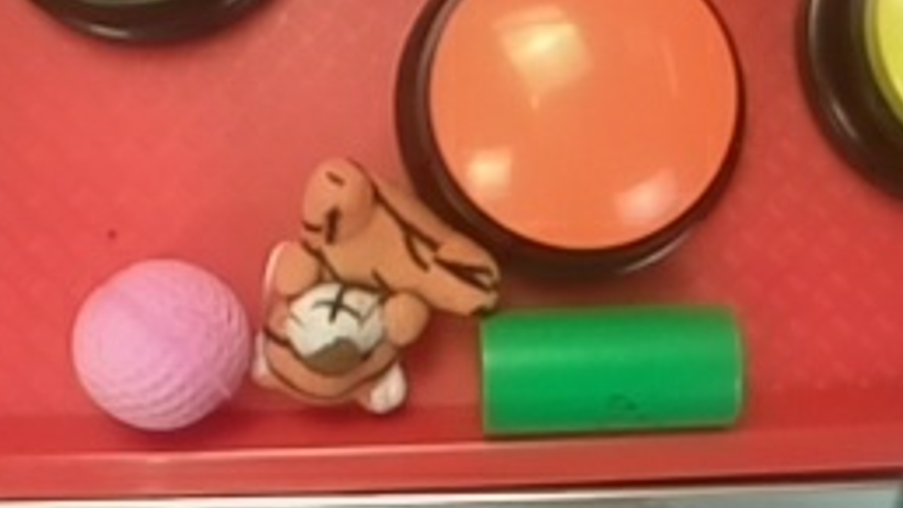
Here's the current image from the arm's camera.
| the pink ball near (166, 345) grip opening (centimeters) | 4.1 |
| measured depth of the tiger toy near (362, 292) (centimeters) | 27.2 |
